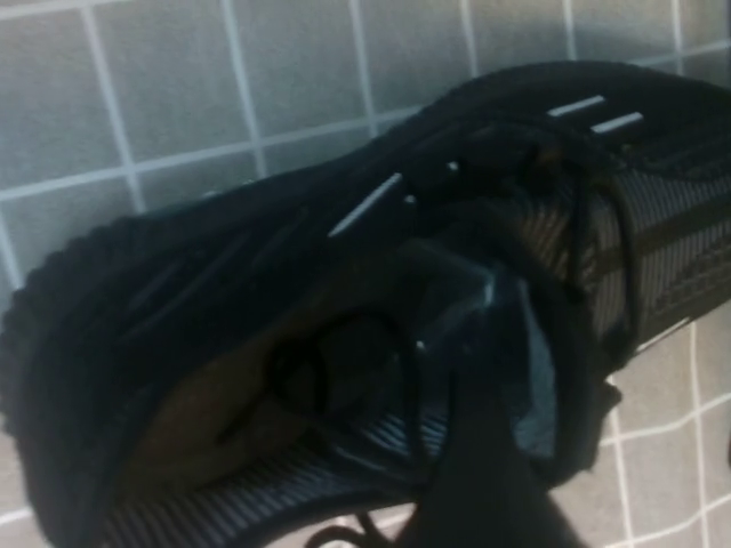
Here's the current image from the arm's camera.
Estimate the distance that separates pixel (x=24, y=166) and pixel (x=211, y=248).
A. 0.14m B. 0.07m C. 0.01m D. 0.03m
B
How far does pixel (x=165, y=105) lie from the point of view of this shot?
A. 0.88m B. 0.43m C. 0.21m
C
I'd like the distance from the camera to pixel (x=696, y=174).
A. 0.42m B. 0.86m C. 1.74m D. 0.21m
D
